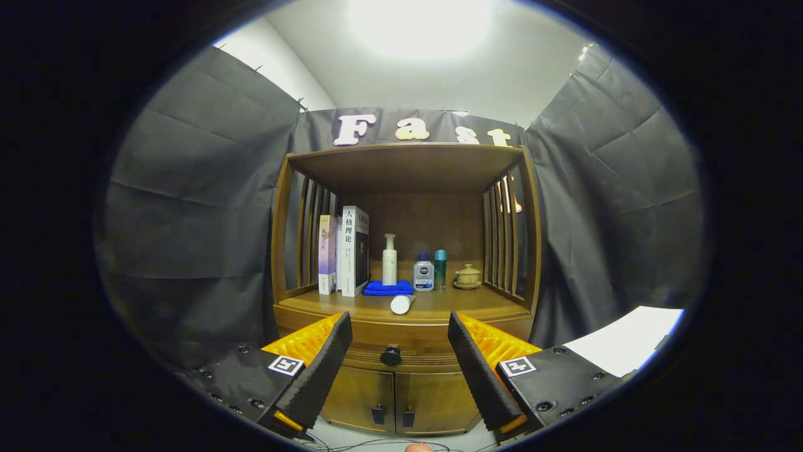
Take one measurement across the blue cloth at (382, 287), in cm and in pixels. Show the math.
Actual span ~ 13.1 cm
Opposite edges: (364, 288), (412, 287)
Span in the image = sqrt((412 - 364)**2 + (288 - 287)**2) = 48 px
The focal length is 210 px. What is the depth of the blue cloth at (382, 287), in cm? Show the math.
Depth = focal length * actual span / span in the image = 210 * 13.1 / 48 = 57.3 cm
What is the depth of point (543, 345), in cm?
75.8
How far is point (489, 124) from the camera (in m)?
1.311
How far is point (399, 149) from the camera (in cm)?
41.7
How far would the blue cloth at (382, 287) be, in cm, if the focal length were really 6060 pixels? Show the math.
Depth = focal length * actual span / span in the image = 6060 * 13.1 / 48 = 1653.9 cm
